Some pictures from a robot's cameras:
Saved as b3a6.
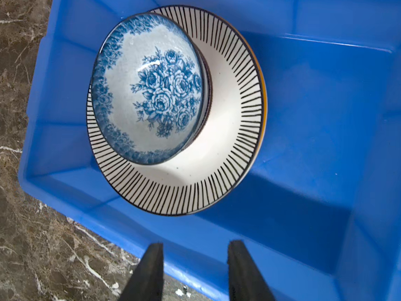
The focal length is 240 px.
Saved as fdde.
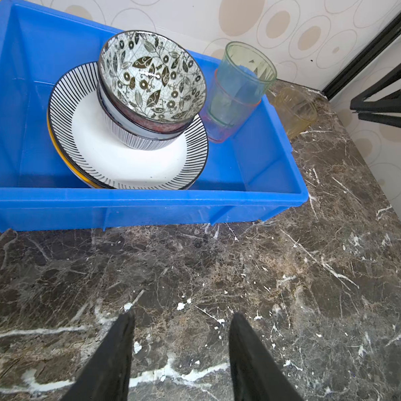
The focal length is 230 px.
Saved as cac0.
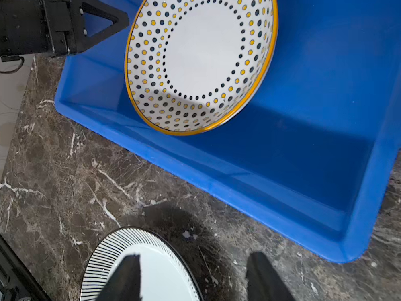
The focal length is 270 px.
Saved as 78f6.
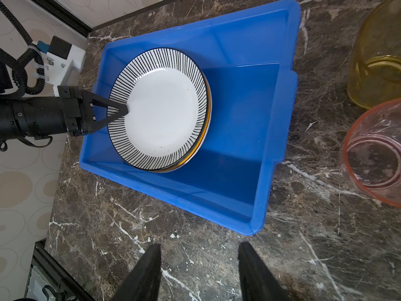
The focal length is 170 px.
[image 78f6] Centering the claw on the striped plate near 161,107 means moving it 0.071 metres left and 0.010 metres up.
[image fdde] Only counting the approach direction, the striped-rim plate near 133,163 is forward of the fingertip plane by 0.228 metres.
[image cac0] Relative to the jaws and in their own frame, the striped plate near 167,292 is 0.030 metres left, 0.235 metres down and 0.137 metres forward.
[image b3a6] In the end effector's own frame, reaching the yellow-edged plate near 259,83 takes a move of 0.059 metres right, 0.020 metres up and 0.139 metres forward.
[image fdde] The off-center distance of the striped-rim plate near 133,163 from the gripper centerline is 0.058 metres left.
